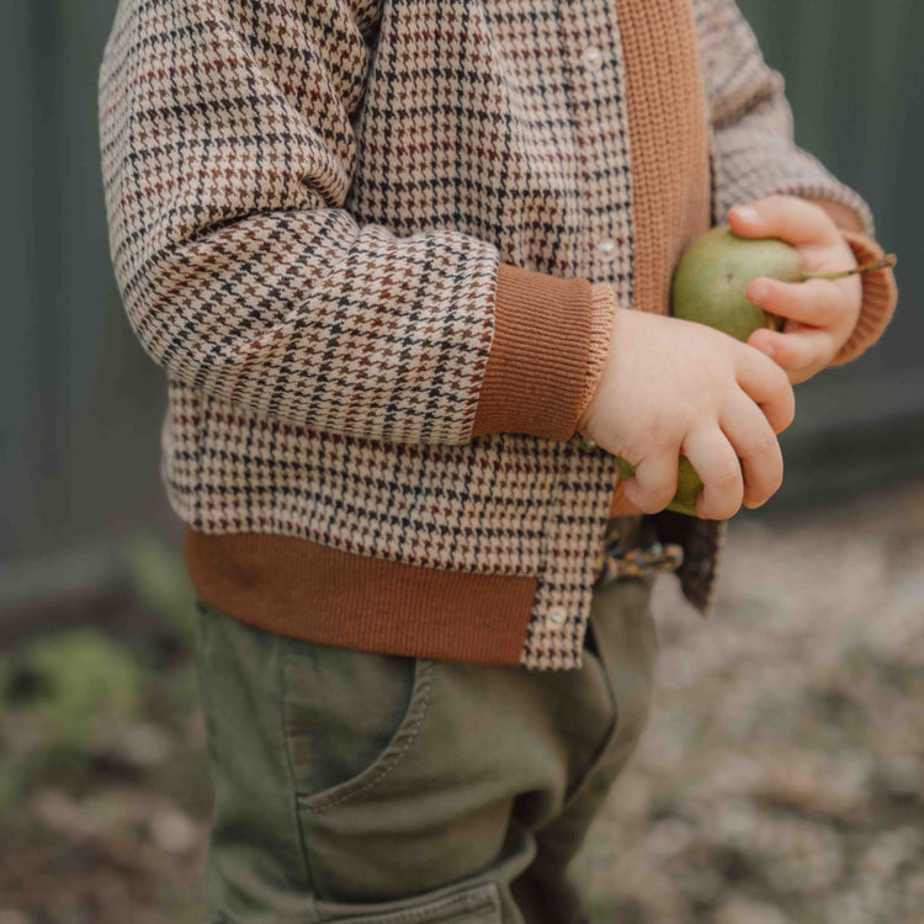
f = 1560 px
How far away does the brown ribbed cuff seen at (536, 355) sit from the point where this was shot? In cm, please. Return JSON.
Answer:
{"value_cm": 62.1}
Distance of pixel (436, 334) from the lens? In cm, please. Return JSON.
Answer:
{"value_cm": 61.1}
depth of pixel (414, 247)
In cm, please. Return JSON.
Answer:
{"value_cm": 62.1}
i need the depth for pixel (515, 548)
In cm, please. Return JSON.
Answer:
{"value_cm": 68.5}
